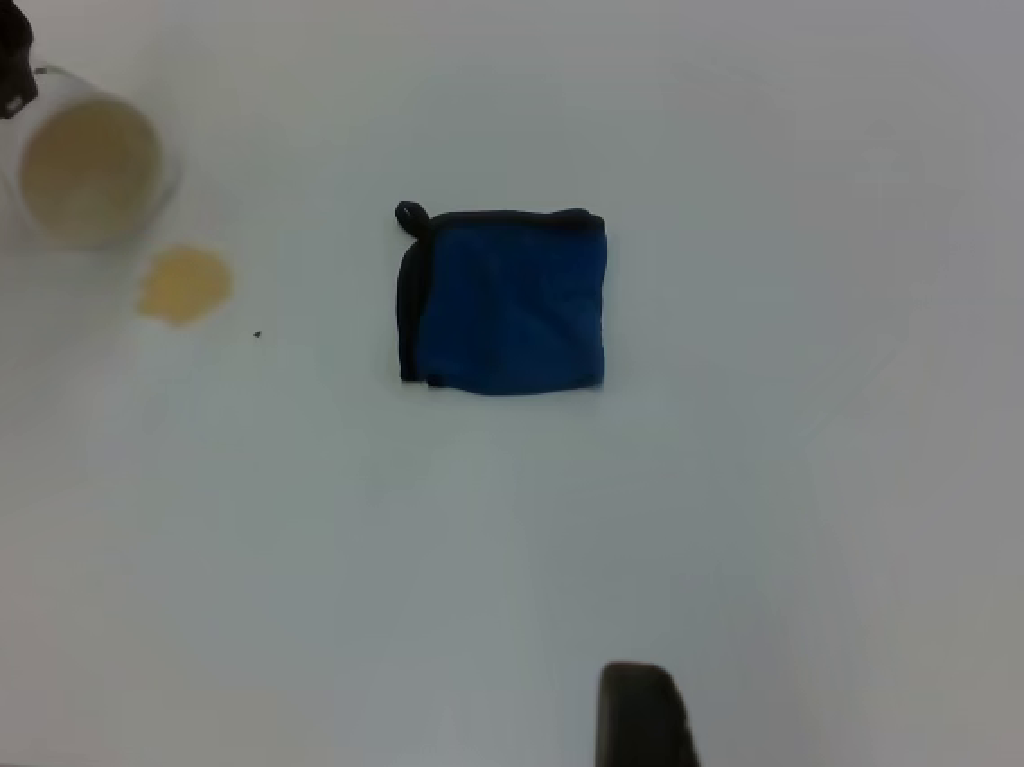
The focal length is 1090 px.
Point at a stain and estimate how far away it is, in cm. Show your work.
Location: (184, 286)
Edge pixels: (145, 277), (229, 295)
Apparent size = √((229 - 145)² + (295 - 277)²) = 86 px
Real size ≈ 5.0 cm
Depth = focal length × real size / apparent size = 1090 × 5.0 / 86 = 63.4 cm
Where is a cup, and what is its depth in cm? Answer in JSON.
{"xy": [81, 171], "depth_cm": 61.7}
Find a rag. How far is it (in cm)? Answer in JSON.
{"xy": [507, 299], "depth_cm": 57.8}
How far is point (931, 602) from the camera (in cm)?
49.5
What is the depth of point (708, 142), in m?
0.645
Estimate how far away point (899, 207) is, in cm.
61.4
